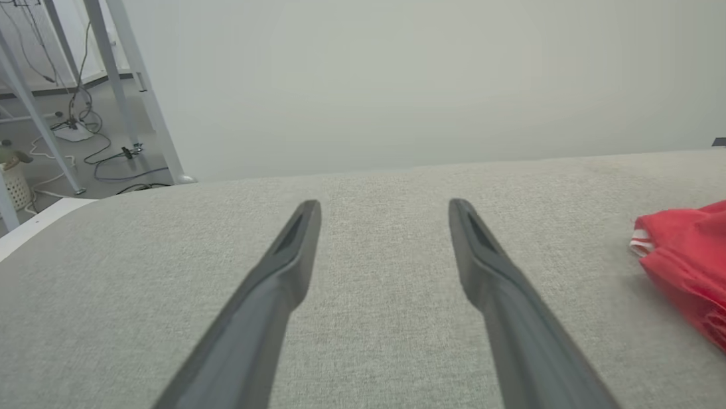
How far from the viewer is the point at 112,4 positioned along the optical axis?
0.509m

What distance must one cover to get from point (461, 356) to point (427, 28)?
1.659 feet

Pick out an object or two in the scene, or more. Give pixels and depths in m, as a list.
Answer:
- garment (723, 266): 0.201 m

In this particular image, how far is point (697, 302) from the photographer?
205 millimetres

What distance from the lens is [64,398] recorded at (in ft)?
0.658

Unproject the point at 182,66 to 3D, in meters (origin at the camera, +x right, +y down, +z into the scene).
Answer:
(-0.321, -0.247, 0.565)

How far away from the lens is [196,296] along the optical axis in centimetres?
25.9

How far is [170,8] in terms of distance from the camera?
51.2 cm

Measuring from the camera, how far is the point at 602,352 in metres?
0.200

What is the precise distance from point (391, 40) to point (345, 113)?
15.3 centimetres

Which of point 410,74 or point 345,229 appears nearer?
point 345,229

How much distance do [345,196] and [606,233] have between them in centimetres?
25.8

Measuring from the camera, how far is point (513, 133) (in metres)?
0.628

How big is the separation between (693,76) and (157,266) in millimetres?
904

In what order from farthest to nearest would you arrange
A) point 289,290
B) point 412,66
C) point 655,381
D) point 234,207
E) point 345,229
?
point 412,66, point 234,207, point 345,229, point 655,381, point 289,290

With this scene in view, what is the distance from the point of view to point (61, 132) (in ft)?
5.390

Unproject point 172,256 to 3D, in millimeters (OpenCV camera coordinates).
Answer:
(-174, 47, 300)

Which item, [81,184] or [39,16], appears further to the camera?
[39,16]
